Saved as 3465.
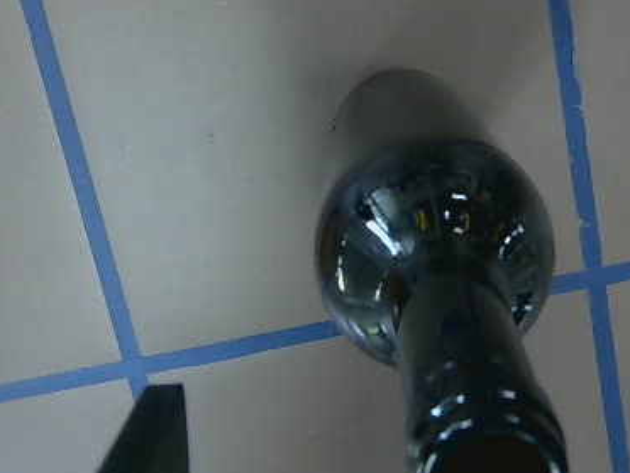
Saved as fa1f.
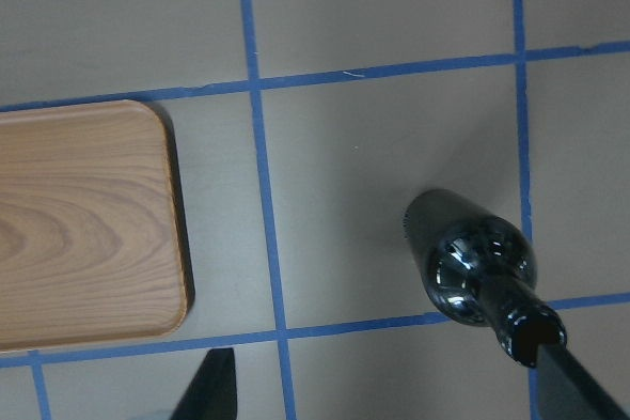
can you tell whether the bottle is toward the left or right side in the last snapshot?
right
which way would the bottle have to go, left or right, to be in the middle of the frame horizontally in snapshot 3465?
left
